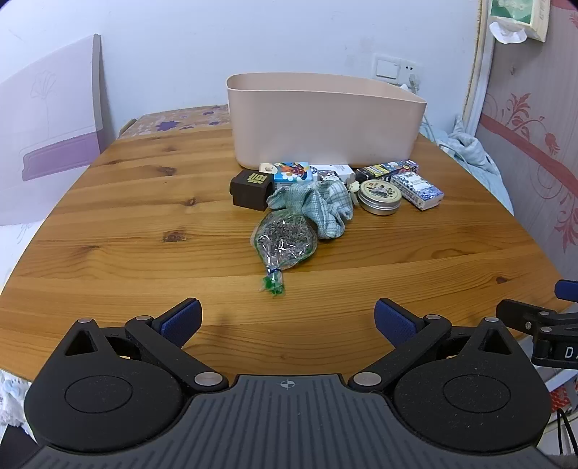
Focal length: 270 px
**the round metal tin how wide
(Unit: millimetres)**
51

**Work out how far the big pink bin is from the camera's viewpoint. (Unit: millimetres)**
315

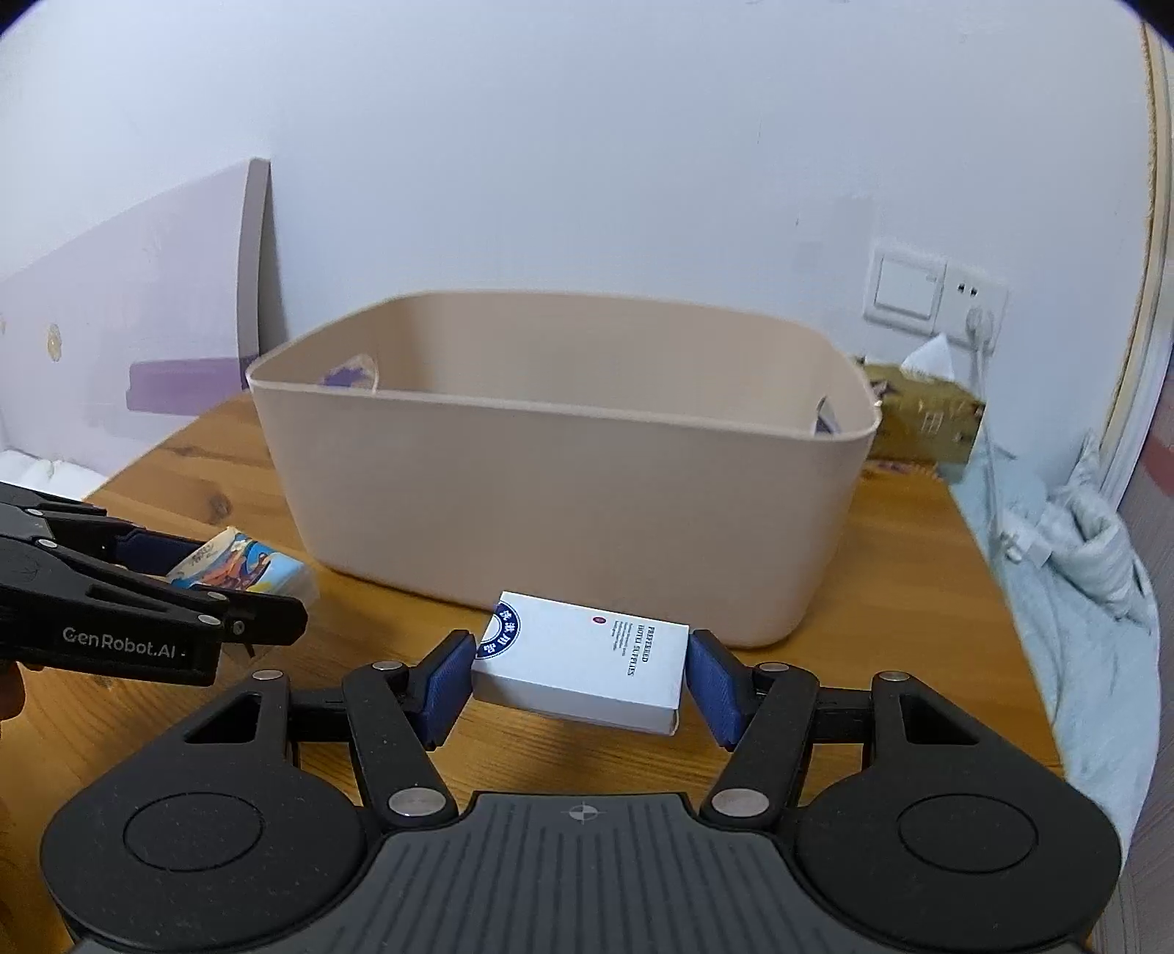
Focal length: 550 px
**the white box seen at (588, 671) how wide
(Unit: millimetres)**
29

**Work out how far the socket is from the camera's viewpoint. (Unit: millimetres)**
457

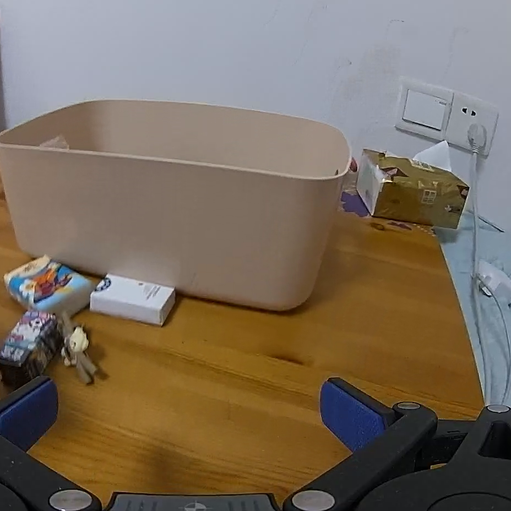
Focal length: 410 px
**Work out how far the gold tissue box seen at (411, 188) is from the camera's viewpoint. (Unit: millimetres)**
447

